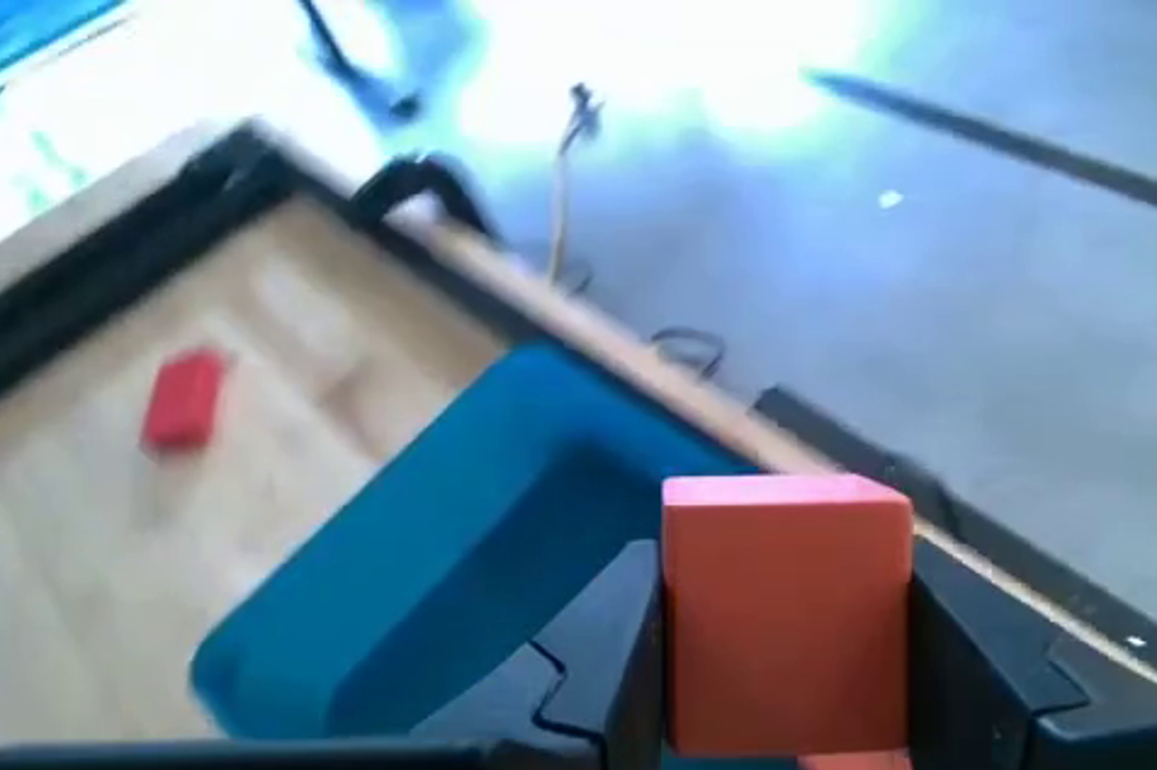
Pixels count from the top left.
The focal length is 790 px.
object width the red block @ [185, 389]: 3.9 centimetres
